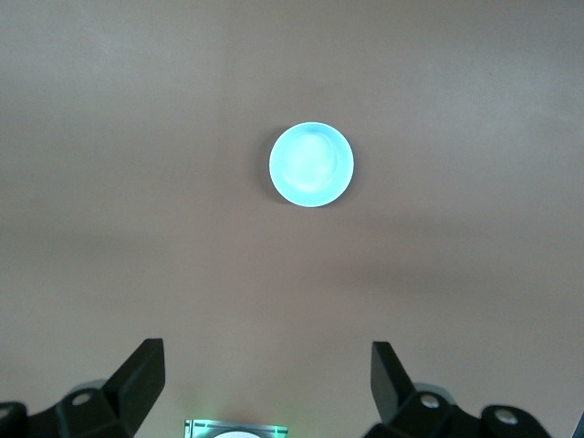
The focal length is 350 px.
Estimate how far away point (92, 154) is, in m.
0.524
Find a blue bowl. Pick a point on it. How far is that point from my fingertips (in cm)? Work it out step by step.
Where the fingertips would meet: at (271, 349), depth: about 16.4 cm
Blue bowl: at (311, 159), depth: about 53.4 cm
Ahead = object depth - fingertip depth = 53.4 - 16.4 = 37.0 cm
Right of the fingertips: about 3.7 cm
Down from the fingertips: about -15.2 cm
Total distance = sqrt(ahead^2 + right^2 + down^2) = sqrt(37.0^2 + 3.7^2 + (-15.2)^2) = 40.2 cm
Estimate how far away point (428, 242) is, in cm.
58.0
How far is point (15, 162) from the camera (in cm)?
52.4
